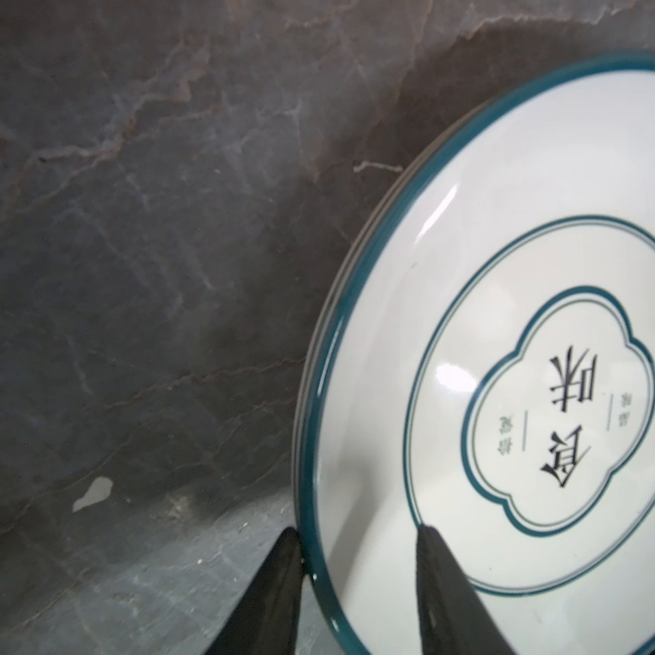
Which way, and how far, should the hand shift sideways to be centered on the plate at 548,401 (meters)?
Just about 0.067 m to the right.
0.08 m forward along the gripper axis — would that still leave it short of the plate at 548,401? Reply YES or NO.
NO.
